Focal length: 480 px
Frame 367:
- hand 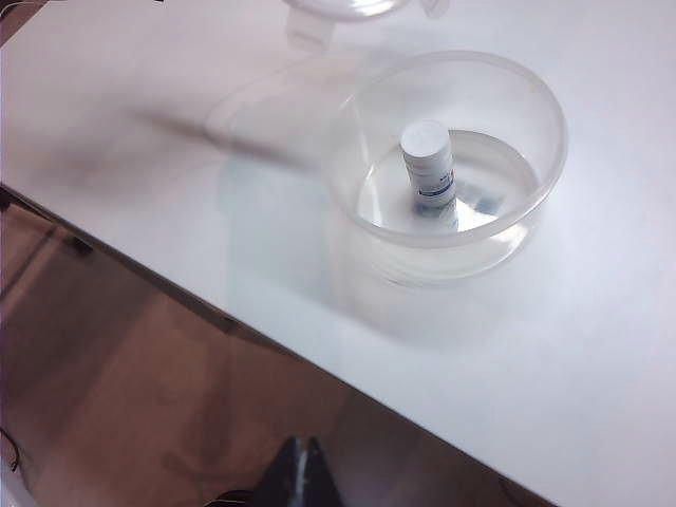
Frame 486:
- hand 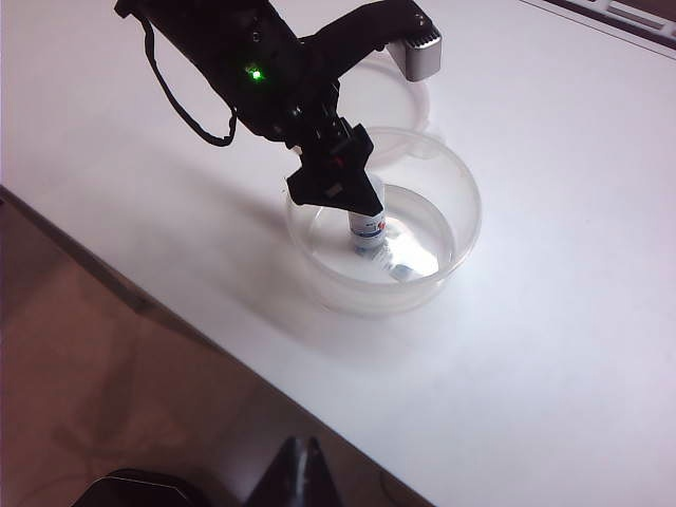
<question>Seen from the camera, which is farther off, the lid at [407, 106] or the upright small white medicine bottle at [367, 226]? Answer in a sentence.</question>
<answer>The lid is further.</answer>
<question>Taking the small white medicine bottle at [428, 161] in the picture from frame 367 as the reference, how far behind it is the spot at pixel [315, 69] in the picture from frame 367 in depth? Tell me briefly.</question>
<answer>By about 6.5 inches.</answer>
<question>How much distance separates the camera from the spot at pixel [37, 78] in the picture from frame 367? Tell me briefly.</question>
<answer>Depth: 24.5 inches.</answer>
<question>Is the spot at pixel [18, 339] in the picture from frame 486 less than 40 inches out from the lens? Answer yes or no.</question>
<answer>No.</answer>
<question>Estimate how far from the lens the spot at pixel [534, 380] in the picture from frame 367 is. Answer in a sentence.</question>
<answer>The depth is 11.9 inches.</answer>
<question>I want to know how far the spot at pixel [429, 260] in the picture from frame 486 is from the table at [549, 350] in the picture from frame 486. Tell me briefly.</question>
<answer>Looks like 4.9 inches.</answer>
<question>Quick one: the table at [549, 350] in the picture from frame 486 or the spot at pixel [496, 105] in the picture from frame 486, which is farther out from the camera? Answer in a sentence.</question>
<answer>That's the spot at pixel [496, 105] in the picture from frame 486.</answer>
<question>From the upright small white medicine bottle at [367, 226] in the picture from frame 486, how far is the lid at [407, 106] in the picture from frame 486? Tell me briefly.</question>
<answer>7.5 inches</answer>
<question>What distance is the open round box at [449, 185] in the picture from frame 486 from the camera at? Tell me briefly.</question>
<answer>Depth: 18.1 inches.</answer>
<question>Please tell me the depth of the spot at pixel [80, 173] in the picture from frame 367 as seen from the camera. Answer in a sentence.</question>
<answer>It's 20.1 inches away.</answer>
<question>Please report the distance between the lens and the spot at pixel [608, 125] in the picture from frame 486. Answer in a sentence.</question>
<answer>It's about 20.0 inches away.</answer>
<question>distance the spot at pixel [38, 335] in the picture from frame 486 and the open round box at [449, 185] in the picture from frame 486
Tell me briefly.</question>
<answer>Around 46.8 inches.</answer>
